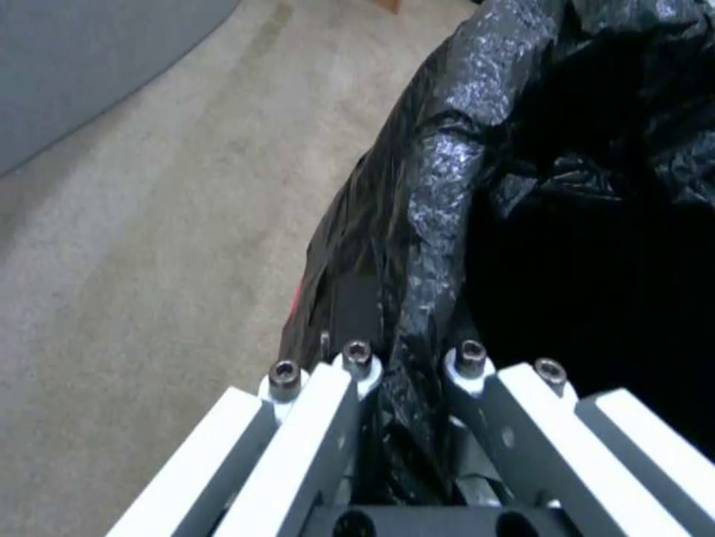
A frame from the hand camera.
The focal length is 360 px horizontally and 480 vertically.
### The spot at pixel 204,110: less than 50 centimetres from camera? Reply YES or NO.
NO

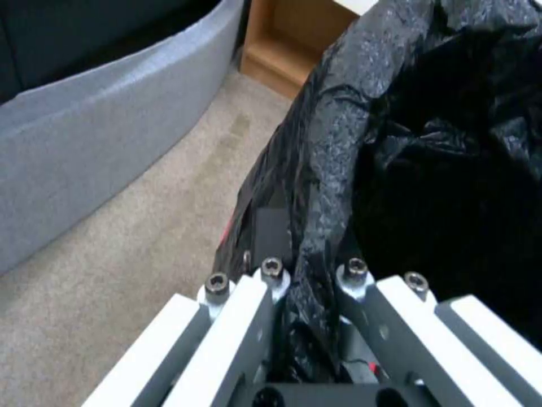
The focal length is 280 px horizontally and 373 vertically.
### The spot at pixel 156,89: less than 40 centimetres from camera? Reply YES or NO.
NO

